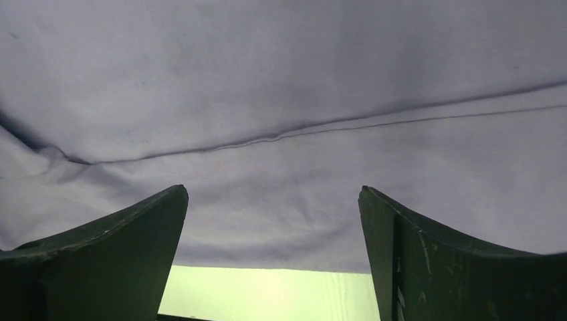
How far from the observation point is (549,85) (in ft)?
0.450

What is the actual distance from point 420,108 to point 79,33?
0.239m

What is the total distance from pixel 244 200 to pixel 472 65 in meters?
0.171

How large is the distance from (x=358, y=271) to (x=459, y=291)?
0.562ft

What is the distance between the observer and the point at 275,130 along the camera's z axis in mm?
193

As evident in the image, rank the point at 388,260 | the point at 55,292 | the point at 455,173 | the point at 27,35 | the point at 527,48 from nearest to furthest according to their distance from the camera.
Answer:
the point at 55,292
the point at 388,260
the point at 527,48
the point at 455,173
the point at 27,35

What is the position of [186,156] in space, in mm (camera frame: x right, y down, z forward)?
(-74, -2, 225)

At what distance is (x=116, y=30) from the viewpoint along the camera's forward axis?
19.8 cm

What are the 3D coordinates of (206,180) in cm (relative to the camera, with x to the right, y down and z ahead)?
(-5.9, 1.8, 23.0)

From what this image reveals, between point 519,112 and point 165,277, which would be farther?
point 519,112

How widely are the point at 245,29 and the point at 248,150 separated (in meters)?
0.079

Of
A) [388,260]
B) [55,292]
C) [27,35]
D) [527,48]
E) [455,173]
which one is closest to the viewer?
[55,292]

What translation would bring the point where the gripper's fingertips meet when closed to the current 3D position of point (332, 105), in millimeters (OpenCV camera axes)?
(37, -50, 25)

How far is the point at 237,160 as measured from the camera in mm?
211

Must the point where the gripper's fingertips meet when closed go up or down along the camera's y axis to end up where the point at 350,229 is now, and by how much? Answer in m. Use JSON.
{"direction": "down", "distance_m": 0.033}

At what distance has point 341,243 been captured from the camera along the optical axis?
0.705ft

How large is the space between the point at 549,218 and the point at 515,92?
7.9 cm

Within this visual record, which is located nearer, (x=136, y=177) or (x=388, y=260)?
(x=388, y=260)

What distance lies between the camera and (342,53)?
0.160 m

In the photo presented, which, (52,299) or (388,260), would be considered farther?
(388,260)

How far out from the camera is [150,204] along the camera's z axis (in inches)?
4.44

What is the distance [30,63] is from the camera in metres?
0.235

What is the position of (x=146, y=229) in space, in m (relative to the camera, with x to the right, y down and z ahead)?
(-0.050, 0.026, 0.106)

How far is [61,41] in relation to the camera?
21.6cm

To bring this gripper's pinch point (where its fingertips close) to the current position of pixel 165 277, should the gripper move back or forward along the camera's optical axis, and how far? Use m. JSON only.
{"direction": "back", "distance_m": 0.026}

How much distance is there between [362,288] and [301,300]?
6.1 centimetres

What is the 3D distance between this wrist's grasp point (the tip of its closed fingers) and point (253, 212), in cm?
8.5
